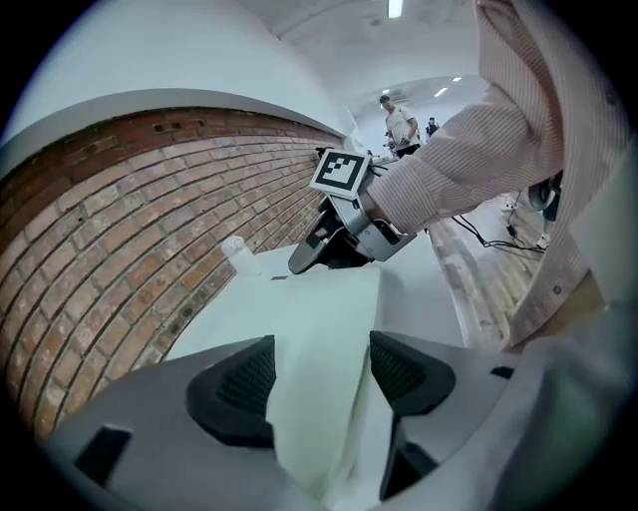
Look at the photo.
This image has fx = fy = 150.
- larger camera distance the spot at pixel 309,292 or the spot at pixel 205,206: the spot at pixel 205,206
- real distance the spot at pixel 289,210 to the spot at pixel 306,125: 116 centimeters
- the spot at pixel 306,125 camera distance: 127 centimeters
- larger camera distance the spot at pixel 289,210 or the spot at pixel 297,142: the spot at pixel 297,142
